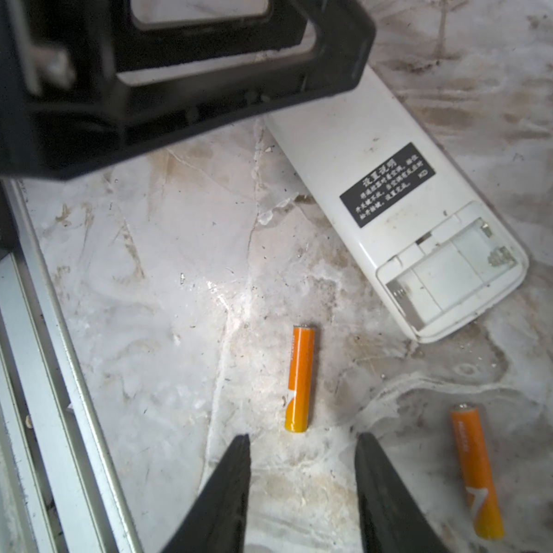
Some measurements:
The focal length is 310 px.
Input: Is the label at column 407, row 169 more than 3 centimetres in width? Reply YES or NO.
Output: NO
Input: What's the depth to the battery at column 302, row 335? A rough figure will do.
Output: about 14 centimetres
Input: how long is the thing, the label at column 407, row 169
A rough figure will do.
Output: about 4 centimetres
